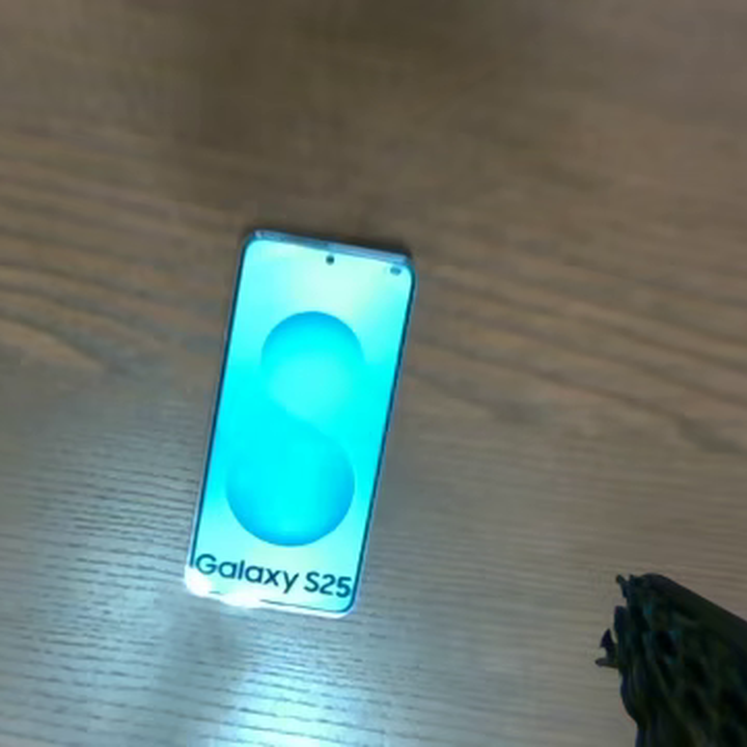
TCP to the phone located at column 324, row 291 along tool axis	17.9 cm.
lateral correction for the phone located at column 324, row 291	Right.
